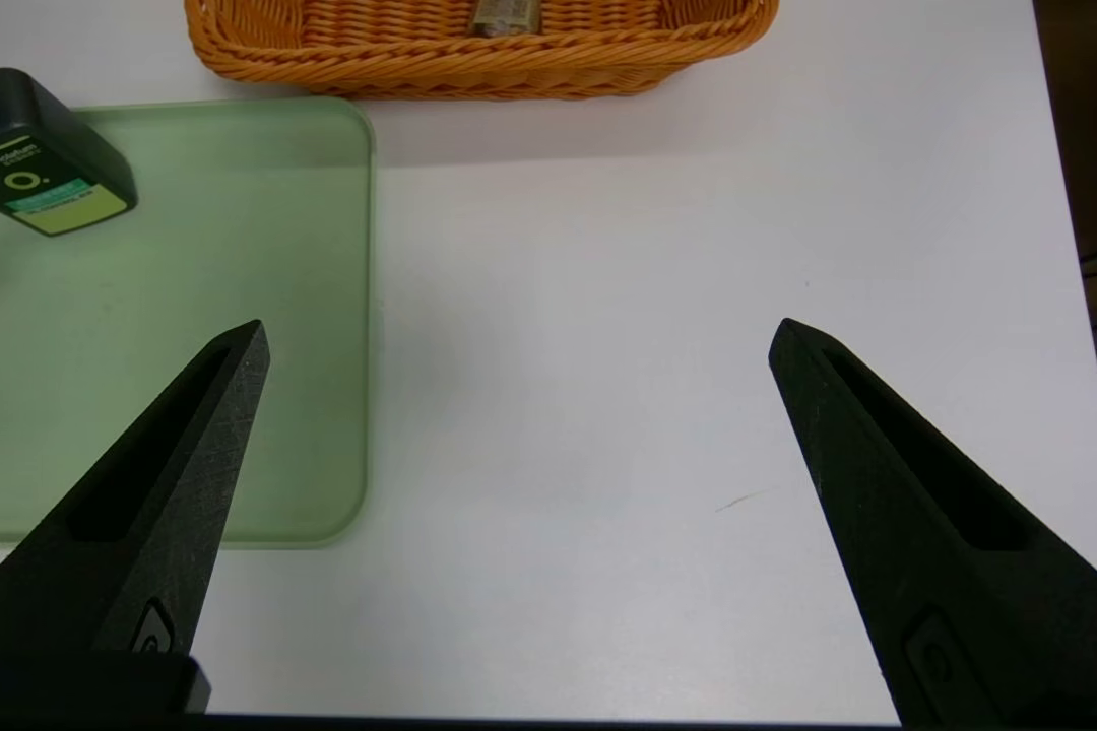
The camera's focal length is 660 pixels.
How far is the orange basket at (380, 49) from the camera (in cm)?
33.1
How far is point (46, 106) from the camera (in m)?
0.329
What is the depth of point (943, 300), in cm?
37.5
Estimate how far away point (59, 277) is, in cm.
40.6
